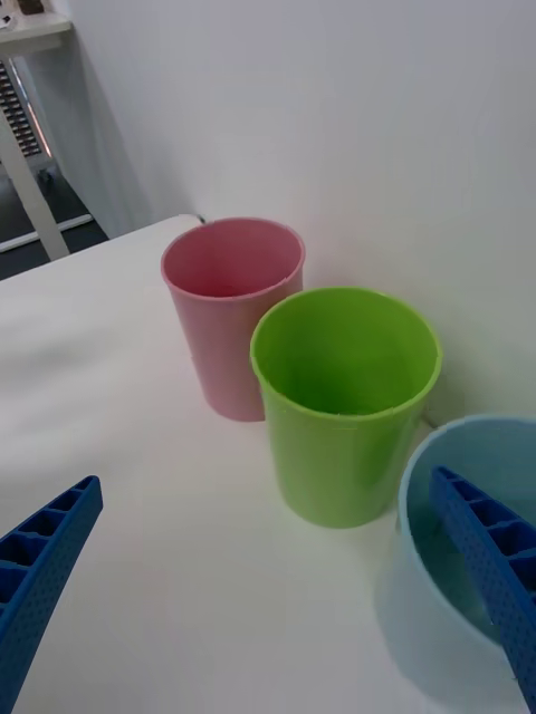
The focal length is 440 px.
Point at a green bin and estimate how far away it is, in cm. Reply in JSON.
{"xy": [343, 395], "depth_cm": 55.4}
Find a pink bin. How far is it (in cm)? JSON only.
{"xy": [218, 286], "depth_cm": 62.0}
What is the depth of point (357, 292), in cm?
44.3
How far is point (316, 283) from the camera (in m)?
0.703
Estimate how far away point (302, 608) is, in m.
0.441
